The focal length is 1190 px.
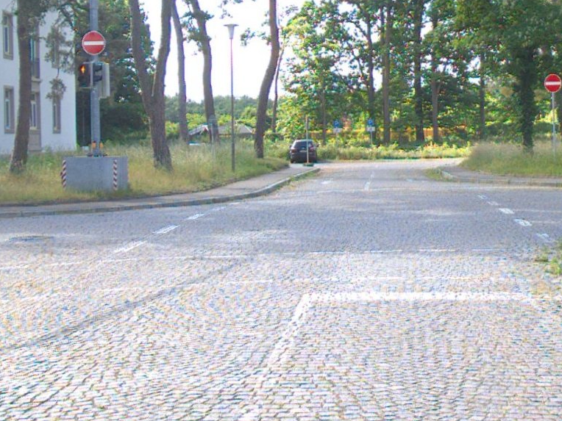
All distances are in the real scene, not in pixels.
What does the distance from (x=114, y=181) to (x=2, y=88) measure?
29169 millimetres

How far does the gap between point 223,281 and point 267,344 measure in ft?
14.4

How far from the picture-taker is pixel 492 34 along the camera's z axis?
43183 millimetres

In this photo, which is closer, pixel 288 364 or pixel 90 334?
pixel 288 364

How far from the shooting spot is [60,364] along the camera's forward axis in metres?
8.76

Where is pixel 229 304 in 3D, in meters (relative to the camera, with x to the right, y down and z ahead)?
(-0.47, 0.83, 11.30)

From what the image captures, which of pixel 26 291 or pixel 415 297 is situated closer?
pixel 415 297

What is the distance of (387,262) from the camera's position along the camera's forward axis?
1434 centimetres

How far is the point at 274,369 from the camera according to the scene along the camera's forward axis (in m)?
7.89

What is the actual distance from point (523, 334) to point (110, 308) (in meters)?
4.32

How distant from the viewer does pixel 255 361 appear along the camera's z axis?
8.35 m

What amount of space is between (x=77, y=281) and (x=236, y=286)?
2621mm

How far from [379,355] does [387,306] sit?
2.34 metres

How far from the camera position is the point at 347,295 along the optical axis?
11539mm

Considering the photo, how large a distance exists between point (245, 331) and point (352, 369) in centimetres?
185

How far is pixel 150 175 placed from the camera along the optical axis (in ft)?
127

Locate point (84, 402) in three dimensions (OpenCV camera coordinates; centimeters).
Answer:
(-116, 108, 729)

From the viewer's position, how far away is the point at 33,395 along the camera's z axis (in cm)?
771

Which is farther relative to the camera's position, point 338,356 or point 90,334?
point 90,334

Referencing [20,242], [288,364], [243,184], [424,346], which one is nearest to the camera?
[288,364]

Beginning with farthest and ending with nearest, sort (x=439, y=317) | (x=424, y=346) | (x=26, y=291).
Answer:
1. (x=26, y=291)
2. (x=439, y=317)
3. (x=424, y=346)

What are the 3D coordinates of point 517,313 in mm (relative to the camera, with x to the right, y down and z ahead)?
(2053, 862, 10249)

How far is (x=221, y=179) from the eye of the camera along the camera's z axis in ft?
132
